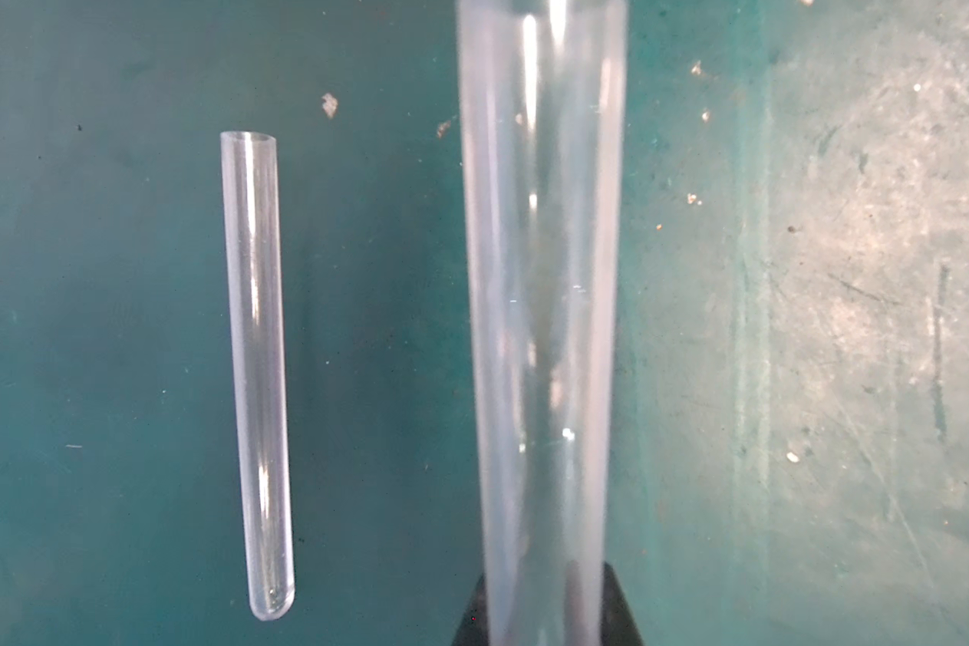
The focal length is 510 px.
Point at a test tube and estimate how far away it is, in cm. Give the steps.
Position in the image: (250, 153)
Edges: (247, 132), (268, 620)
Apparent size = sqrt((268 - 247)**2 + (620 - 132)**2) = 488 px
Actual size ~ 15.6 cm
Depth = focal length * actual size / apparent size = 510 * 15.6 / 488 = 16.3 cm
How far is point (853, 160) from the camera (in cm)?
13.6
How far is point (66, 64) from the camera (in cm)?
17.6
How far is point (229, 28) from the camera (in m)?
0.164
